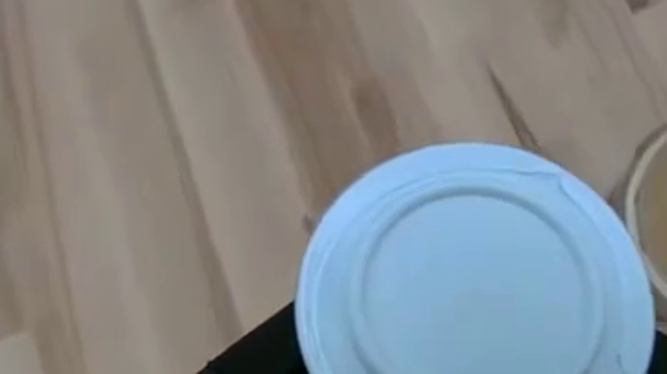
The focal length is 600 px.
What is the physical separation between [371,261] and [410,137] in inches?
8.35

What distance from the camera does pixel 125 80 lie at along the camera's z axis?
33.1cm

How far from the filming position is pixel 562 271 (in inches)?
2.80

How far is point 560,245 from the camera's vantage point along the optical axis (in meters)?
0.072

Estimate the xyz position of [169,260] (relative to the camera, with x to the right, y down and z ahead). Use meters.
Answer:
(-0.079, 0.036, 0.303)

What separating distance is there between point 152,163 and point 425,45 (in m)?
0.149

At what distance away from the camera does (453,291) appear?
7.2 cm

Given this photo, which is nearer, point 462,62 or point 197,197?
point 462,62

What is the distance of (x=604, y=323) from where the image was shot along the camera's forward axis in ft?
0.226

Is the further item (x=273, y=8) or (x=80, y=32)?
(x=80, y=32)

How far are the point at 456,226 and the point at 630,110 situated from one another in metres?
0.219

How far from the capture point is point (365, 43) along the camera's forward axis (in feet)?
0.978

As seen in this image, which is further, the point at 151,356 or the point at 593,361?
the point at 151,356

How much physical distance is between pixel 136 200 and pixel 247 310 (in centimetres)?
8.2

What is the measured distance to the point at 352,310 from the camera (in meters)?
0.072

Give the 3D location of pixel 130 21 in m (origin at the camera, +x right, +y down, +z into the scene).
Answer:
(-0.107, -0.088, 0.339)

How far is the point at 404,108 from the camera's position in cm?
28.6

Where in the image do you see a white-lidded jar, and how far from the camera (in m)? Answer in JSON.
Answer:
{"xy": [475, 310], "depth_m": 0.070}
